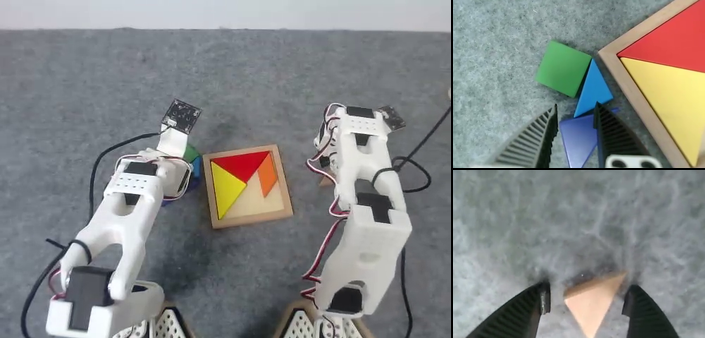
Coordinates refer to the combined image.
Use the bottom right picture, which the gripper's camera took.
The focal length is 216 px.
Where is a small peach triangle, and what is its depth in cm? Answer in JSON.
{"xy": [592, 305], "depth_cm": 11.4}
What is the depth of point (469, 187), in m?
0.100
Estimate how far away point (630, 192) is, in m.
0.095
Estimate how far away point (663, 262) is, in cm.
10.9
